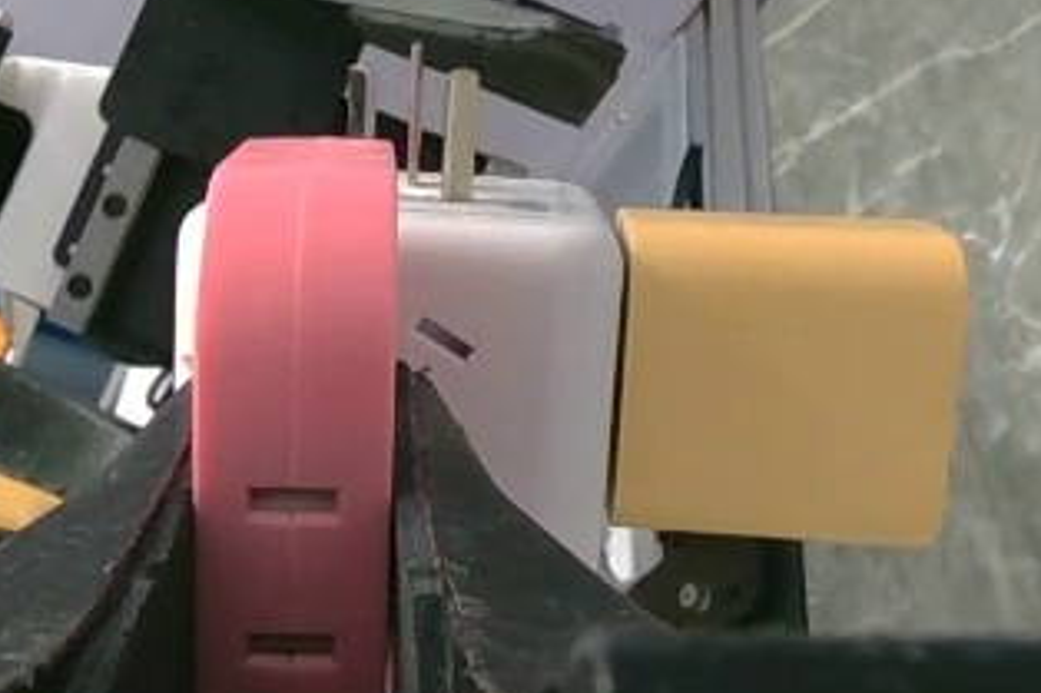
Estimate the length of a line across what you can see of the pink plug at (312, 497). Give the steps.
Physical span ≈ 1.6 cm
Edge pixels: (193, 497), (389, 497)
Span in pixels = 389 - 193 = 196 px
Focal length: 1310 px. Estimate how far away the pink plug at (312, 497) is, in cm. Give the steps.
Depth = focal length × physical span / span in pixels = 1310 × 1.6 / 196 = 10.7 cm
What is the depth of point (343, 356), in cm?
10.7
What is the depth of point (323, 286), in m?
0.108
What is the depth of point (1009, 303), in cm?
42.7
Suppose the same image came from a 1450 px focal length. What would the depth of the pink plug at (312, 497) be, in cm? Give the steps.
Depth = focal length × physical span / span in pixels = 1450 × 1.6 / 196 = 11.8 cm
